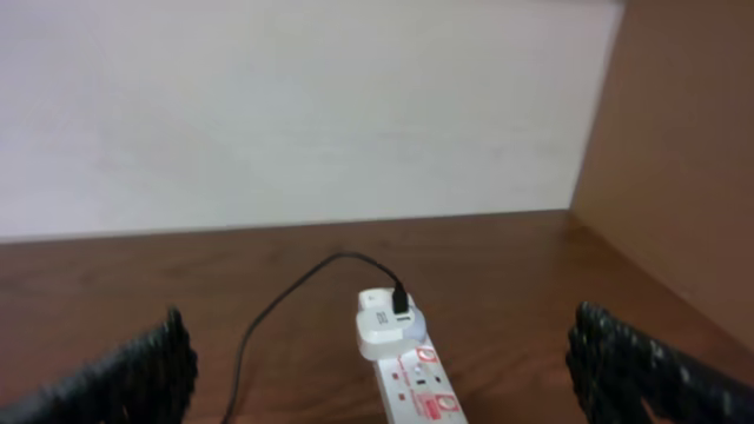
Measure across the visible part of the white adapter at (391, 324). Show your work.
Actual size ≈ 6.7 cm
Edges: (357, 324), (424, 324)
Size in pixels = 424 - 357 = 67 px
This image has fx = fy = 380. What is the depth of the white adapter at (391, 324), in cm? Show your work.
Distance from the camera = focal length · actual size / size in pixels = 380 · 6.7 / 67 = 38.0 cm
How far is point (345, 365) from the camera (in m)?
0.397
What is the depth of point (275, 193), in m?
0.605
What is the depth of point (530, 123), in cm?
63.1
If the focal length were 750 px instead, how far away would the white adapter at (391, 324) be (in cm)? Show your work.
Distance from the camera = focal length · actual size / size in pixels = 750 · 6.7 / 67 = 75.0 cm
